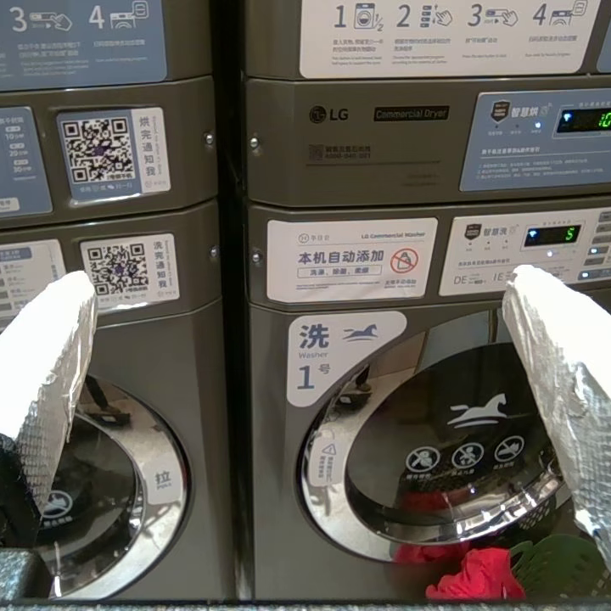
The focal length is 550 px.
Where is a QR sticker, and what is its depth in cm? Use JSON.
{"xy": [98, 137], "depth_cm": 53.3}
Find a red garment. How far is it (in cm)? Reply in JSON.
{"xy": [486, 580], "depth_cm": 91.8}
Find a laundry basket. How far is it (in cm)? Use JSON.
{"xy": [557, 565], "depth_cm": 101.1}
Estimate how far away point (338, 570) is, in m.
0.978
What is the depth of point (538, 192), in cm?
61.3
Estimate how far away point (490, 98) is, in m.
0.545
